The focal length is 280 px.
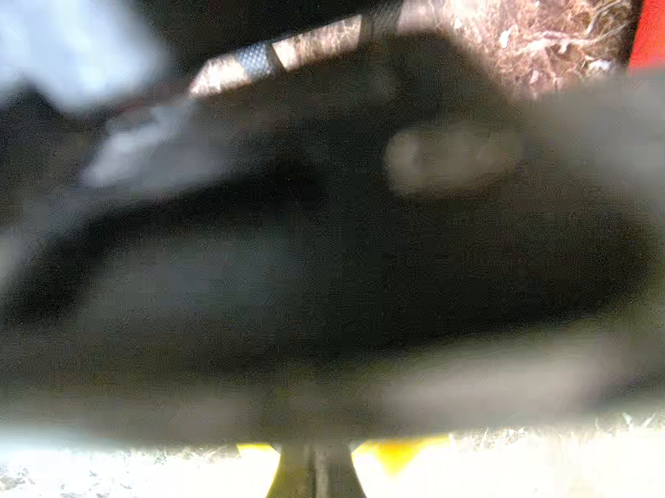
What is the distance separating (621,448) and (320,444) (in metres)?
0.440

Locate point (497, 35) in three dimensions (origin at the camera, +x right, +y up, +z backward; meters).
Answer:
(0.095, 0.116, -0.168)

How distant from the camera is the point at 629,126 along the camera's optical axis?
1.81 inches

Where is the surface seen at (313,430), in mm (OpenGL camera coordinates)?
(-2, -20, -32)

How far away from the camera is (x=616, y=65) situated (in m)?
0.191

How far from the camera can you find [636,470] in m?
0.326

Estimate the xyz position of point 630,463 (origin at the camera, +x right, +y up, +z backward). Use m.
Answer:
(0.315, -0.213, -0.320)

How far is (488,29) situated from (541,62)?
0.136ft

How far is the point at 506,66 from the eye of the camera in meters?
0.174

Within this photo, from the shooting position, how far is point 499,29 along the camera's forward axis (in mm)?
167

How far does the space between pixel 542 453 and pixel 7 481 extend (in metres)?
0.431

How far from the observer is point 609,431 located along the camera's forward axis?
0.975 feet

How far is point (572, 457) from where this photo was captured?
0.295 m

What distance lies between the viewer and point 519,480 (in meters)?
0.286

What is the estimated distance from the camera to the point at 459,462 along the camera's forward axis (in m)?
0.260
